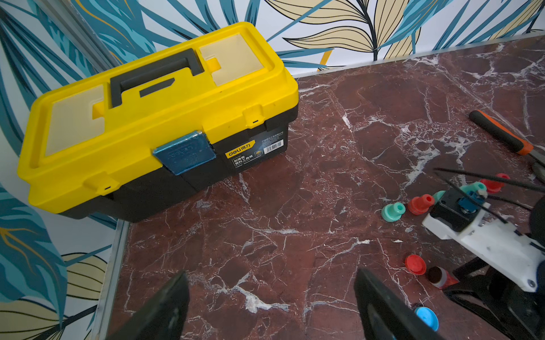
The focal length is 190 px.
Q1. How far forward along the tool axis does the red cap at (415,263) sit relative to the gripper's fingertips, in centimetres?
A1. 13.8 centimetres in the pointing direction.

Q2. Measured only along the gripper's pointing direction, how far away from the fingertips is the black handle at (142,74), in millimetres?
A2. That'd be 242 millimetres.

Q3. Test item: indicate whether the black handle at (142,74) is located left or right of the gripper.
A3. Should be left.

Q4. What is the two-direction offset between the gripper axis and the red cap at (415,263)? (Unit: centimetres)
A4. The gripper should go 22.1 centimetres right and 16.7 centimetres down.

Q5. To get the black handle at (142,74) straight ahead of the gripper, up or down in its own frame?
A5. Move the gripper up.

